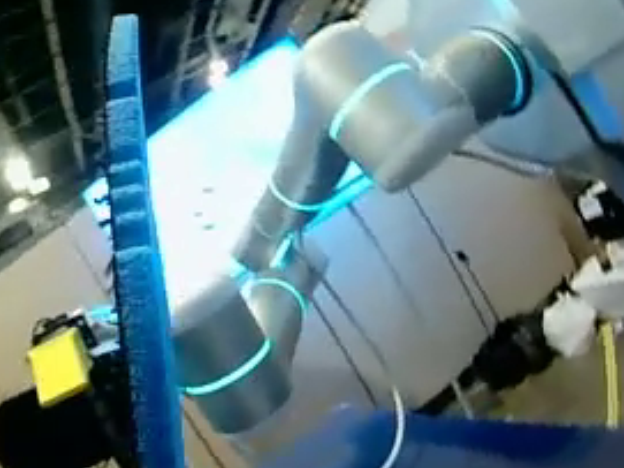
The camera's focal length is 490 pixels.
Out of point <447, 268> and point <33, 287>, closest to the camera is point <33, 287>.
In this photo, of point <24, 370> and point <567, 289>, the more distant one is point <567, 289>.
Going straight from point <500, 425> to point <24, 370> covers 2.24 m.
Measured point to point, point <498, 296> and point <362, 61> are 2.40 m apart.
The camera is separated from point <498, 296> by 2.61 m.
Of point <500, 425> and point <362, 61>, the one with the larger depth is point <500, 425>.
